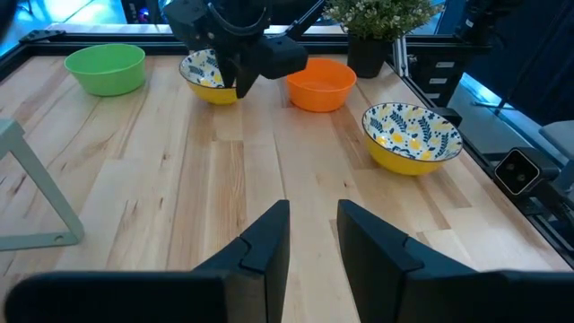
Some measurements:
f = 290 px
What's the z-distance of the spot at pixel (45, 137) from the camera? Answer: 38.8 cm.
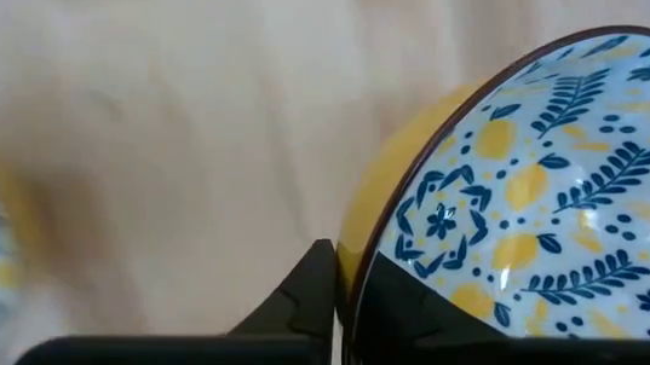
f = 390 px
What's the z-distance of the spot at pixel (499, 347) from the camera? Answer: 3.8 cm.
